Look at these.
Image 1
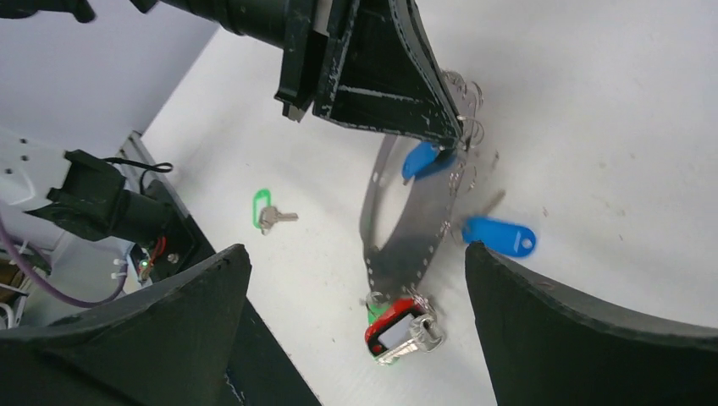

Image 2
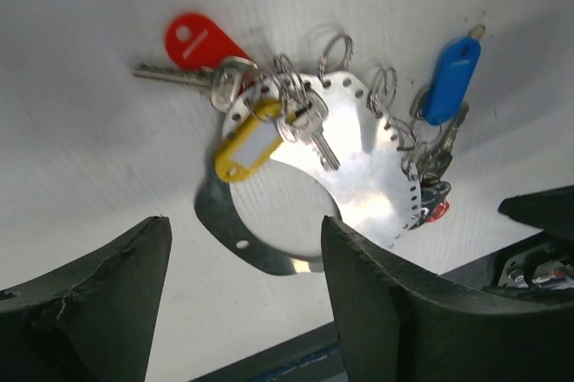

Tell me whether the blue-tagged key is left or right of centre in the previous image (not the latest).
right

